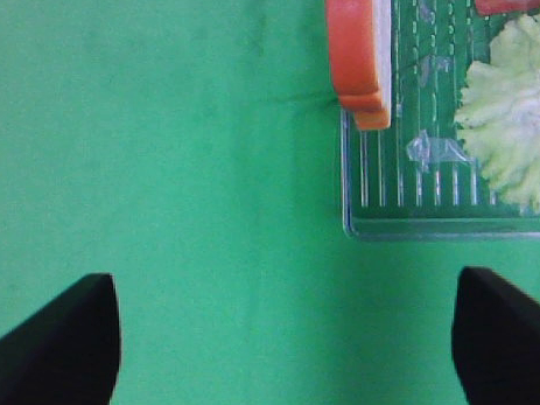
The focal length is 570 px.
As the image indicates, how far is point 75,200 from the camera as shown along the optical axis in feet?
1.15

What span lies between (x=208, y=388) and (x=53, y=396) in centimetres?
27.3

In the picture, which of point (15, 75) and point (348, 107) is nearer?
point (348, 107)

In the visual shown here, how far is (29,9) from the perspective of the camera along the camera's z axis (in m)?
0.35

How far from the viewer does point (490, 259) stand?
34.6 centimetres

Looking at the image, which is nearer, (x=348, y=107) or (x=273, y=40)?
(x=348, y=107)

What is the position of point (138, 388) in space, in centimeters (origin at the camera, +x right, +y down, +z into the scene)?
(-7.8, 10.9, 35.4)

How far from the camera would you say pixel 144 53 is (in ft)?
1.13

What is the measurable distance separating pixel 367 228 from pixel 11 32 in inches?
9.65

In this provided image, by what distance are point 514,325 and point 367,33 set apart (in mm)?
147

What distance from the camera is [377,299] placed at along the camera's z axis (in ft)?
1.15

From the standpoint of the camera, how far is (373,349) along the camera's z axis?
0.35 m

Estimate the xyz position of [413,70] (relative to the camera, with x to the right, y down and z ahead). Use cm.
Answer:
(8.7, -8.0, 34.3)

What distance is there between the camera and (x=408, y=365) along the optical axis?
350mm

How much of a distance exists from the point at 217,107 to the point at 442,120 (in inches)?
5.36

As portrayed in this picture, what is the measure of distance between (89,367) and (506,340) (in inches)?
2.85

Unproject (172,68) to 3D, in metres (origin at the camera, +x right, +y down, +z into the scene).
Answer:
(-0.059, -0.081, 0.346)

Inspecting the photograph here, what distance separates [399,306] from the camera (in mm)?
349

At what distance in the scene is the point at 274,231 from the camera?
1.143 ft

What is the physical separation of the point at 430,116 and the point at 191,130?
0.475 feet
